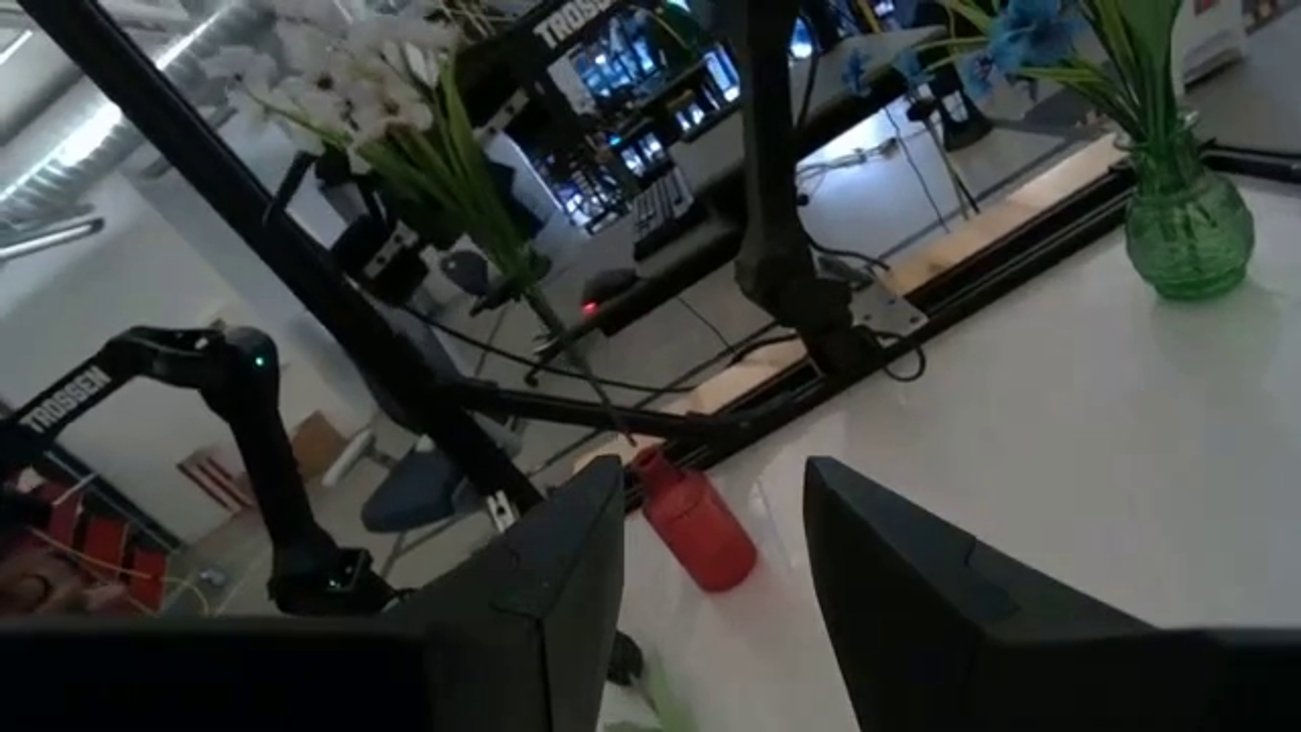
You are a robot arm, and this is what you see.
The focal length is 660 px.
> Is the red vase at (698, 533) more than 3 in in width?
no
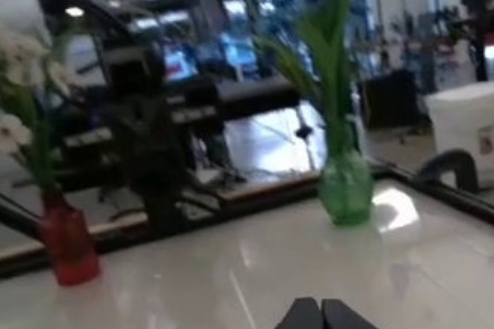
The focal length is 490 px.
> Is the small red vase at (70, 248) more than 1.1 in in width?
yes
